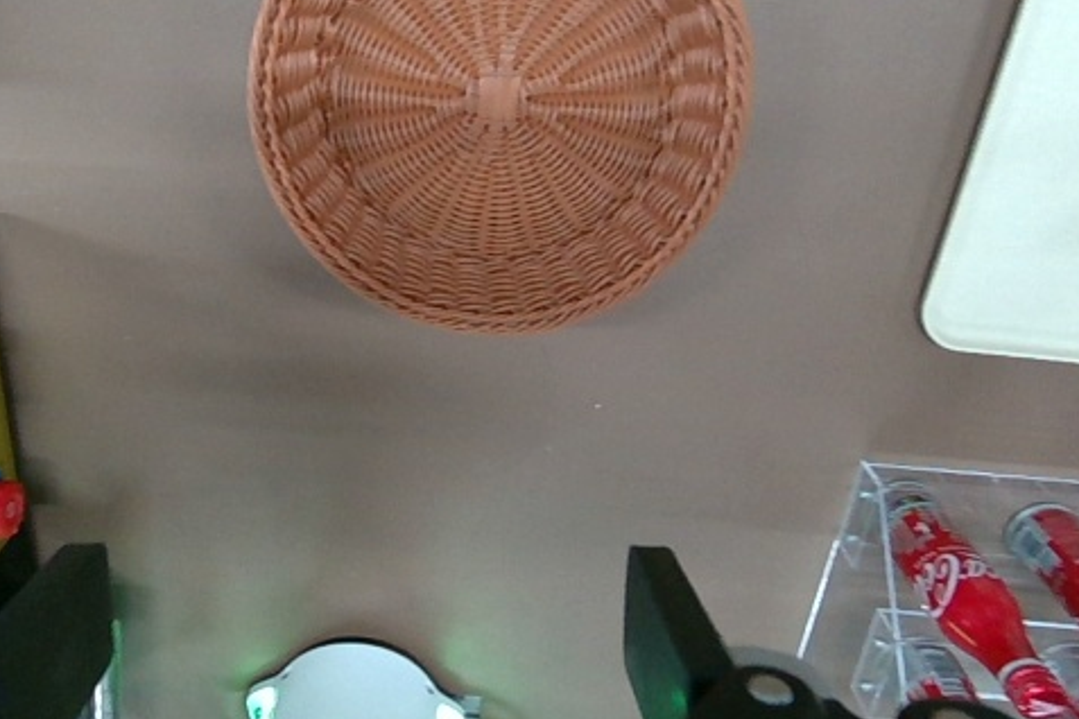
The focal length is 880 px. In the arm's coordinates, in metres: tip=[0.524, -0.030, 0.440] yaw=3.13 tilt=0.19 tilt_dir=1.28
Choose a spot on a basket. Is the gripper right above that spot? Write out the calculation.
Basket: pixel (498, 75)
Spot straight below the gripper: (451, 132)
Offset right in the image ≈ 0.030 m
Offset up in the image ≈ 0.035 m
Image right, in the arm's axes = (cos(yaw), sin(yaw)) = (cos(3.13), sin(3.13)) = (-1.000, 0.012)
Image up, in the arm's axes = (-sin(yaw), cos(yaw)) = (-0.012, -1.000)
Move = offset right × image right + offset up × image up = 0.030 × (-1.000, 0.012) + 0.035 × (-0.012, -1.000) = (-0.030, -0.035) m
Target = tip + move = (0.524, -0.030) + (-0.030, -0.035) = (0.494, -0.065) m
Length of the move = √((-0.030)² + (-0.035)²) = 0.046 m
Lined up (within 0.02 m)? 0.046 ≥ 0.02, so no
